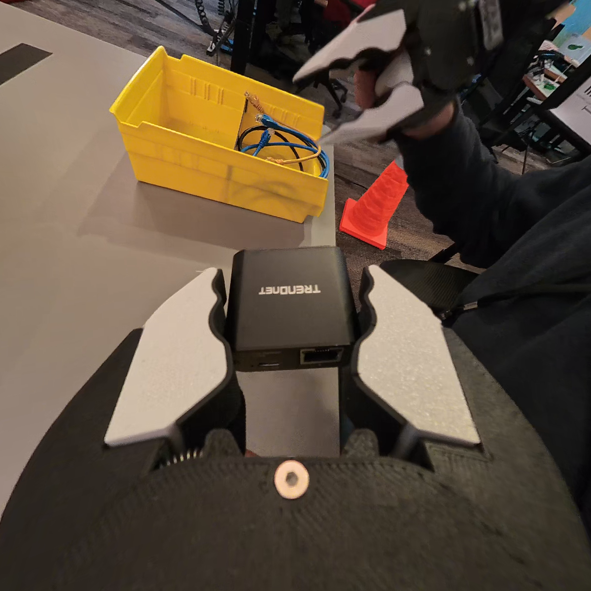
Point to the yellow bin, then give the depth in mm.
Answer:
(214, 165), 369 mm

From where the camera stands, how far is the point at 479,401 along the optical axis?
0.220ft

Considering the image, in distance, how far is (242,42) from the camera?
1.403m

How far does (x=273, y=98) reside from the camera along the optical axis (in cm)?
47.4

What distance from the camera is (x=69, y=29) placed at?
0.541 meters

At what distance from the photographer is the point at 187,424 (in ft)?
0.207

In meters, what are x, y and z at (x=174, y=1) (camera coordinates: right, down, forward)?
(-1.128, -2.731, 2.459)

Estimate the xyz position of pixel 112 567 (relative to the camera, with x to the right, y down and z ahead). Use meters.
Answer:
(-0.027, 0.039, 0.040)

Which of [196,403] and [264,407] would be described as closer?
[196,403]

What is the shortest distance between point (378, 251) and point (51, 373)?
157.5 cm

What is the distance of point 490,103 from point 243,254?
279.5 cm

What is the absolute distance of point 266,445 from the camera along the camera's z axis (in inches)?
11.27

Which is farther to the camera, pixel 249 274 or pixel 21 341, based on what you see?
pixel 21 341

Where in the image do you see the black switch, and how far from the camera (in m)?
(289, 302), 0.108 m

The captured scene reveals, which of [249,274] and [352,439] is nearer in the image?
[352,439]

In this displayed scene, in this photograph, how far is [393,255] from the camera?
1639mm

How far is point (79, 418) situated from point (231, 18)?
11.536 ft

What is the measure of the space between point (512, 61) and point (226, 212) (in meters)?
2.503

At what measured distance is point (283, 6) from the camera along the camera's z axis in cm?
232.3
